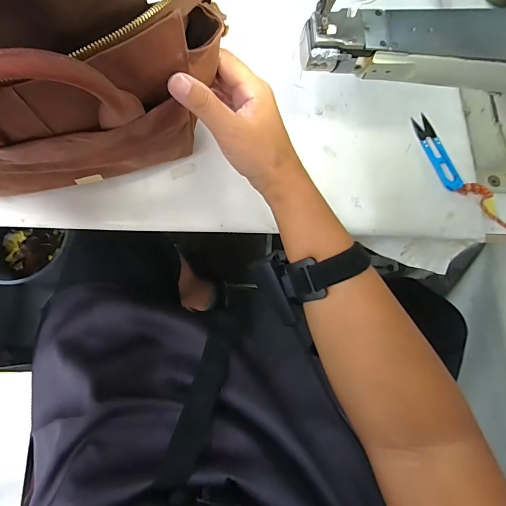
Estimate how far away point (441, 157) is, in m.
0.431
